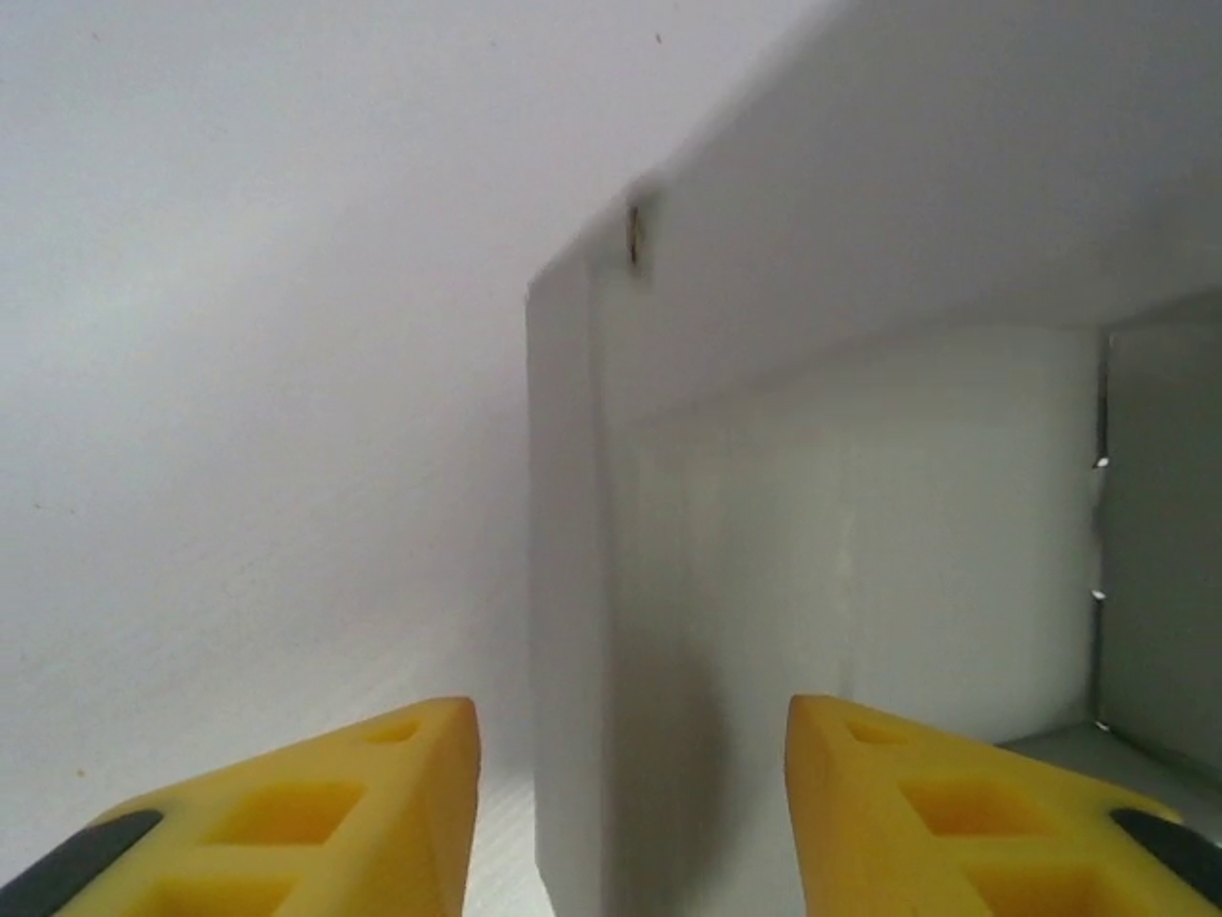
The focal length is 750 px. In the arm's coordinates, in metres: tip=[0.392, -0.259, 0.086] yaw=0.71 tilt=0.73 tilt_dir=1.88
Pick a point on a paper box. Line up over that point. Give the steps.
Paper box: pixel (571, 629)
Where the gripper would land: (515, 688)
Offset right in the picture: about 0.010 m
Offset up in the picture: about 0.011 m
Picture right, in the arm's axes = (cos(yaw), sin(yaw)) = (cos(0.71), sin(0.71)) = (0.758, 0.652)
Picture up, in the arm's axes = (-sin(yaw), cos(yaw)) = (-0.652, 0.758)
Move = offset right * picture right + offset up * picture up = 0.010 * (0.758, 0.652) + 0.011 * (-0.652, 0.758) = (0.000, 0.015) m
Goal = tip + move = (0.392, -0.259) + (0.000, 0.015) = (0.392, -0.244) m
Length of the move = sqrt(0.000^2 + 0.015^2) = 0.015 m
Lined up before the move (within 0.02 m)? 0.015 < 0.02, so yes
